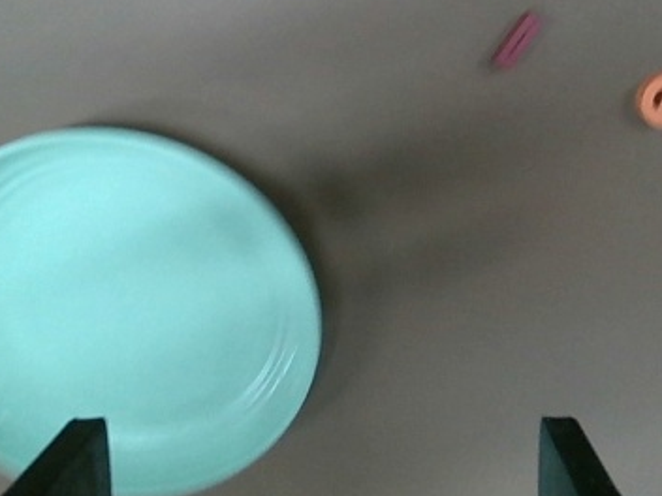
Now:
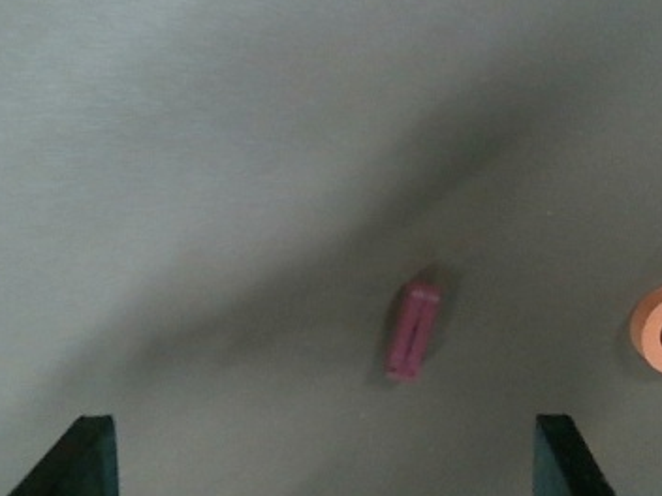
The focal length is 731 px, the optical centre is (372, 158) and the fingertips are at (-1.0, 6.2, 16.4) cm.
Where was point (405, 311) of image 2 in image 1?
[518, 26]
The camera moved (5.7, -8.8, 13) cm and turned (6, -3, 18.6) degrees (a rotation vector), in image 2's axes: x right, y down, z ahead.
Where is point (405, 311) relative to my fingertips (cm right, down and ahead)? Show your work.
Same point in image 1: (518, 26)
Lens distortion: small
Corrected for the turn = (518, 26) rotated by (-6, 3, -18.6) degrees = (517, 56)
Shift in y = 56 - 311 = -255 px
Pixels from centre = 56 - 158 = -102 px
Depth = (focal length × move down - pixels from centre × move ahead) / shift = (731 × (-8.8) - (-102) × 13) / (-255) = (-6432.8 - (-1326)) / (-255) = -5106.8 / (-255) = 20.0 cm
Right of the camera = (x - centre x) × depth / focal length = (405 - 372) × 20.0 / 731 = 0.9 cm
Down from the camera = (y - centre y) × depth / focal length = (311 - 158) × 20.0 / 731 = 4.2 cm
Offset = (right, down, depth) - fingertips = (0.9, 4.2, 20.0) - (-1.0, 6.2, 16.4) = (1.9, -2.0, 3.6) cm
Is that point where the fingertips would close? no
